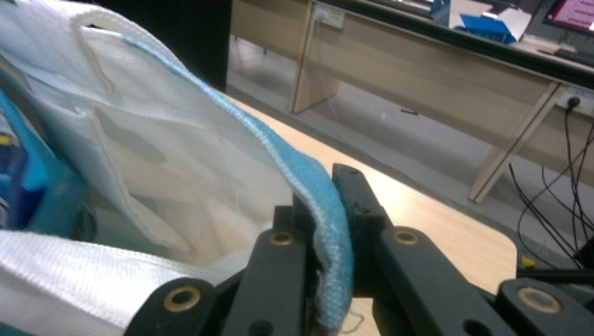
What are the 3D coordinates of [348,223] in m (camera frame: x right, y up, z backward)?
(0.014, -0.015, -0.081)

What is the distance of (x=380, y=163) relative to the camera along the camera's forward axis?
1.787 metres

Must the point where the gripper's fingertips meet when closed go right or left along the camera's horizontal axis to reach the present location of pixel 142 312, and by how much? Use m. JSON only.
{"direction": "left", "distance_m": 0.036}

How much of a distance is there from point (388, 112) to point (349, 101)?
0.309 m

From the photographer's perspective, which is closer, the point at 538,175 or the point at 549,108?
the point at 549,108

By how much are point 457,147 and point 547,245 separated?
0.808 m

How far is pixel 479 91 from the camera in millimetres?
1389

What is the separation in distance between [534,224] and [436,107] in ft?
2.673

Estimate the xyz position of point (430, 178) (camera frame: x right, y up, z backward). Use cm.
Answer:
(77.5, -6.3, -175.3)

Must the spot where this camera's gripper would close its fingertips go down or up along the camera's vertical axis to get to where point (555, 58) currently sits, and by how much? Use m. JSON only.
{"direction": "up", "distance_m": 0.433}

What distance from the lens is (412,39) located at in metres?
1.419

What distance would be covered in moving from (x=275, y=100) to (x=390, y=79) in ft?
2.837

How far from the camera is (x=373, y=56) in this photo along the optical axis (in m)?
1.545

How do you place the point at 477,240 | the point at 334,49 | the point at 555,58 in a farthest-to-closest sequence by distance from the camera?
the point at 334,49 > the point at 555,58 > the point at 477,240

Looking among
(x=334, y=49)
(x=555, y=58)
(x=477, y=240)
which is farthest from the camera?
(x=334, y=49)

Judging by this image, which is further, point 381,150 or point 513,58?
point 381,150

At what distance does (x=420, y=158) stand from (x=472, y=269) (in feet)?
5.270

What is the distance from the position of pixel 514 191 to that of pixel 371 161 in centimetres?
87.2

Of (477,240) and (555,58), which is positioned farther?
(555,58)

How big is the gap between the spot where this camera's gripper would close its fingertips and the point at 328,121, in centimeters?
198.0

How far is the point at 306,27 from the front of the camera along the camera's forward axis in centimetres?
162.1

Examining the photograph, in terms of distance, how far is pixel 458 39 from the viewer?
126.2cm

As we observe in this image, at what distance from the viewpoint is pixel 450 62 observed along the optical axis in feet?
4.556

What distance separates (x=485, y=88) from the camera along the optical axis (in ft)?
4.505

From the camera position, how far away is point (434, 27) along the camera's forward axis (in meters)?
1.278

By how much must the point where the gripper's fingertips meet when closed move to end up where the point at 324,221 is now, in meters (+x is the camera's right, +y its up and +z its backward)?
(-0.002, -0.007, 0.035)

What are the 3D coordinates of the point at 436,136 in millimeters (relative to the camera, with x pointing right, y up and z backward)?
(996, 222, -2163)
